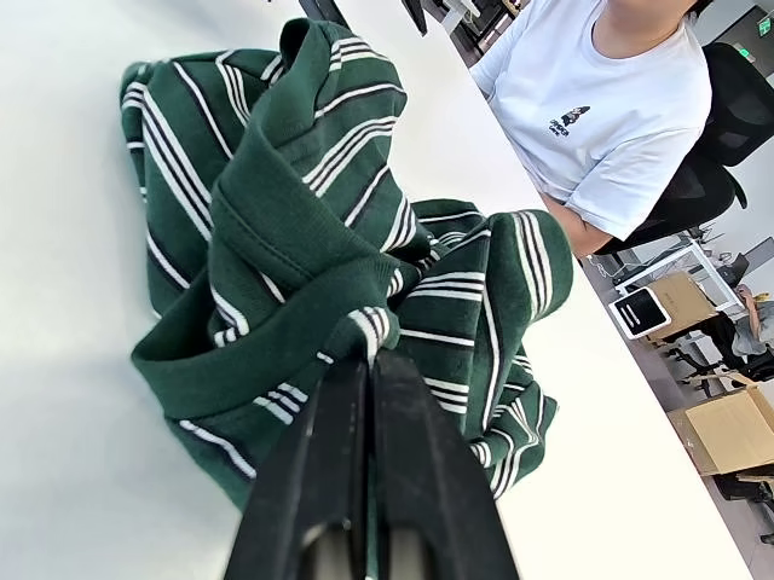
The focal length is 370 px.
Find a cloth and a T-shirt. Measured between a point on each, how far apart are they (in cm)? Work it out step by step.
Cloth: pixel (294, 260), depth ≈ 10.6 cm
T-shirt: pixel (600, 127), depth ≈ 68.6 cm
Offset in the image plane ≈ 54.9 cm
Depth offset = 68.6 − 10.6 = 58.0 cm
Straight-line distance = √(offset in the image plane² + depth offset²) = √(54.9² + 58.0²) = 79.9 cm
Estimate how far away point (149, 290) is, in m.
0.133
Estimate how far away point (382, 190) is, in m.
0.150
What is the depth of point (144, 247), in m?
0.146
